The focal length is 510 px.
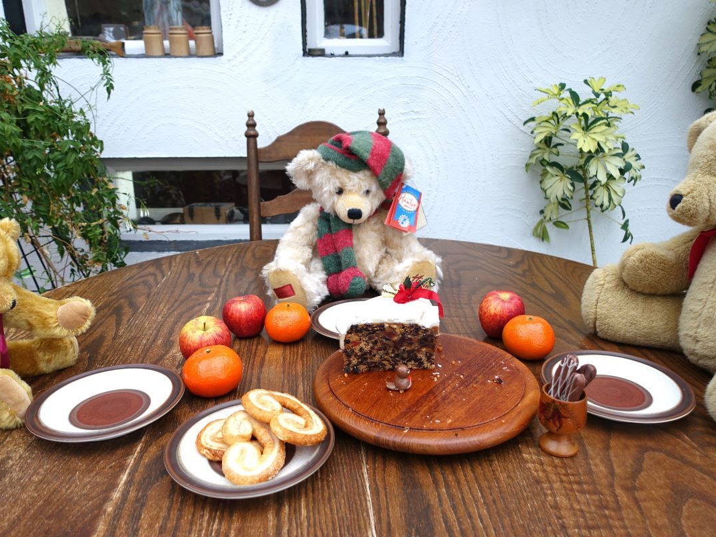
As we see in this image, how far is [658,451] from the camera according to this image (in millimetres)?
690

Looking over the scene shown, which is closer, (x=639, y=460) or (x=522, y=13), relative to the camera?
(x=639, y=460)

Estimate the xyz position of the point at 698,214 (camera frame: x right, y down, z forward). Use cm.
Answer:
(55, -9, 82)

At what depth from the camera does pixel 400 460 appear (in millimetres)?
679

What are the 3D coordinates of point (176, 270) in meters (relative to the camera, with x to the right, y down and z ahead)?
(-0.49, 0.00, 1.37)

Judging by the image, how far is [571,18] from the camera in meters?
1.94

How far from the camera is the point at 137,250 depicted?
92.5 inches

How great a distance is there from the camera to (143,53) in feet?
6.84

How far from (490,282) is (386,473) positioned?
0.76m

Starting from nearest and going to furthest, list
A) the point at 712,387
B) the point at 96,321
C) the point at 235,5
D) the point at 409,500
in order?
the point at 409,500 < the point at 712,387 < the point at 96,321 < the point at 235,5

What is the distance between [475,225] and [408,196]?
3.61 ft

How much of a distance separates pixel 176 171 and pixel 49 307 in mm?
1586

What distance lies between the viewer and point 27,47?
151 centimetres

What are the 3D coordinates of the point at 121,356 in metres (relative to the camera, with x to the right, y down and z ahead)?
(-0.44, 0.16, 0.94)

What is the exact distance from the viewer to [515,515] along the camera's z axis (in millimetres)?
586

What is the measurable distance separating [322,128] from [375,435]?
1283mm

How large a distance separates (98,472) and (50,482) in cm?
5

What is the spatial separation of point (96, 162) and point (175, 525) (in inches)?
60.6

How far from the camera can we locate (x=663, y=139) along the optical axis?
2.08 m

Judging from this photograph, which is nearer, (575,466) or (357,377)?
(575,466)

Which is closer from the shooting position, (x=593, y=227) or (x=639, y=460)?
(x=639, y=460)

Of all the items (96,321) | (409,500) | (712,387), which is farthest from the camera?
(96,321)

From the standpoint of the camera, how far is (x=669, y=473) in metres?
0.65
